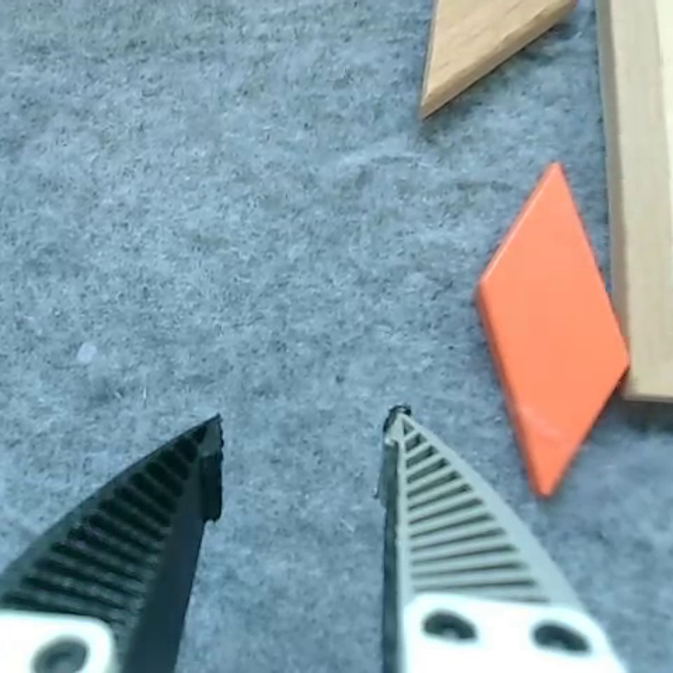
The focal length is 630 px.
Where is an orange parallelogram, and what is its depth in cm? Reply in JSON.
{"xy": [550, 330], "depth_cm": 13.5}
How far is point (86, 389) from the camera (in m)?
0.160
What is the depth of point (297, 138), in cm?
16.4
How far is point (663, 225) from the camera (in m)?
0.140
